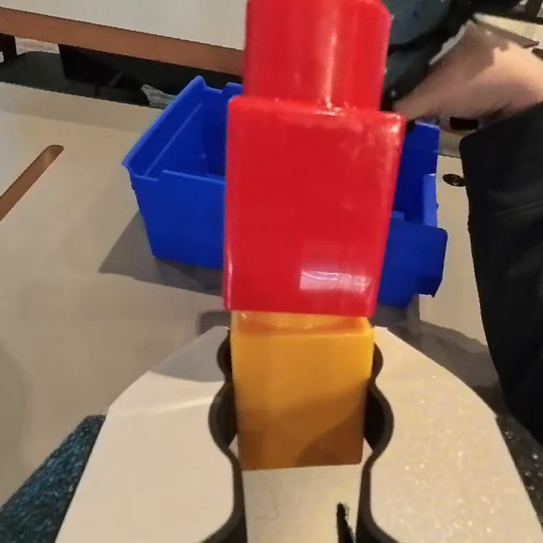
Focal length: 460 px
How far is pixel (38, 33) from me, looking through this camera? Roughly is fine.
It's 73 centimetres away.
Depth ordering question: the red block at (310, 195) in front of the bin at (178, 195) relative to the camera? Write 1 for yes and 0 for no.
1
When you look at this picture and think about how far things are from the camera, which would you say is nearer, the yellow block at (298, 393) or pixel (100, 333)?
That would be the yellow block at (298, 393).
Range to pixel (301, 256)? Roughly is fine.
It's 9 centimetres away.
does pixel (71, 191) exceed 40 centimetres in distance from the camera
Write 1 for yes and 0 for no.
1
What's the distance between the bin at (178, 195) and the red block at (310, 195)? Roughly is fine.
I'd say 35 centimetres.
